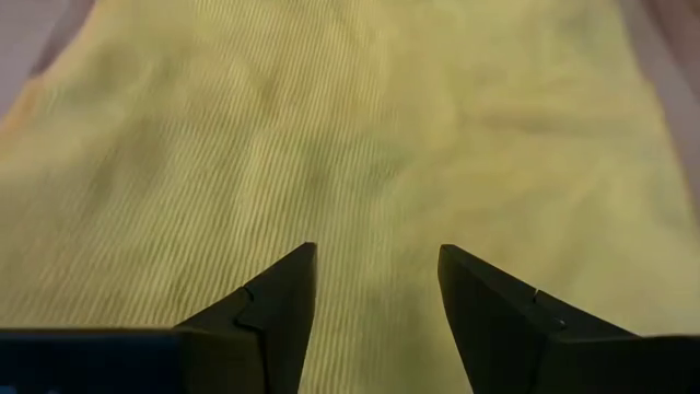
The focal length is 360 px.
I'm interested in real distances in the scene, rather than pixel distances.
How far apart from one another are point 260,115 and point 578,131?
15.4 centimetres

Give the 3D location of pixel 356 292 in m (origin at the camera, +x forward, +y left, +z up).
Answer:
(0.120, -0.001, -0.031)

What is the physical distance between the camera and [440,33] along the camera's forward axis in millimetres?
182

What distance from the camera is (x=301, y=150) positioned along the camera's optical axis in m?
0.138

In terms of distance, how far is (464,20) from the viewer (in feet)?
0.623

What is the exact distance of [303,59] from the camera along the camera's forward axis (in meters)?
0.158

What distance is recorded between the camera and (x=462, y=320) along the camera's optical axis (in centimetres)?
9.0

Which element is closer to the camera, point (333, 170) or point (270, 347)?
point (270, 347)

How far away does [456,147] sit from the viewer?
0.156 meters

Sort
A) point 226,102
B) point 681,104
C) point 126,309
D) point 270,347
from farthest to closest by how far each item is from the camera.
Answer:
1. point 681,104
2. point 226,102
3. point 126,309
4. point 270,347

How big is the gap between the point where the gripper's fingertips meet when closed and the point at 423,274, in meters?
0.026

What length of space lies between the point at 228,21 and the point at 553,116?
0.165 metres

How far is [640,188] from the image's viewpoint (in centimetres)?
16.7

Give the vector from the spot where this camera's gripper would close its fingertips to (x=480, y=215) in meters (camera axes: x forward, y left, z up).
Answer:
(0.036, -0.042, 0.013)

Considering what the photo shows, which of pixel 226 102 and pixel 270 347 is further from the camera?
pixel 226 102

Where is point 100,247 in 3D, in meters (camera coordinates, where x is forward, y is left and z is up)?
(0.114, 0.082, -0.015)

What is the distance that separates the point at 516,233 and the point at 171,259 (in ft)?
0.426

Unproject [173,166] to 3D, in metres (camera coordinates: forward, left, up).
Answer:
(0.126, 0.064, 0.012)

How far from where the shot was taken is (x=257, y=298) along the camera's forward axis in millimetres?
69

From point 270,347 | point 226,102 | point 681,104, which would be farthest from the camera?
point 681,104

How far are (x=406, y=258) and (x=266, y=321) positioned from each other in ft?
0.254

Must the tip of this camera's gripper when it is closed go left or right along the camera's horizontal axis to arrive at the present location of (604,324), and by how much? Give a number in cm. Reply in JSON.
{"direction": "right", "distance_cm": 3.5}

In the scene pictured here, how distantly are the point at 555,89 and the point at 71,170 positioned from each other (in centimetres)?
22.1

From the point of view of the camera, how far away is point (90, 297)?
0.109 m

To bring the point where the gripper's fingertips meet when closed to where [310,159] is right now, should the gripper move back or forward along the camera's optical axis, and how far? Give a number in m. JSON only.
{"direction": "forward", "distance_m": 0.028}

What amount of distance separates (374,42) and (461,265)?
0.124 m
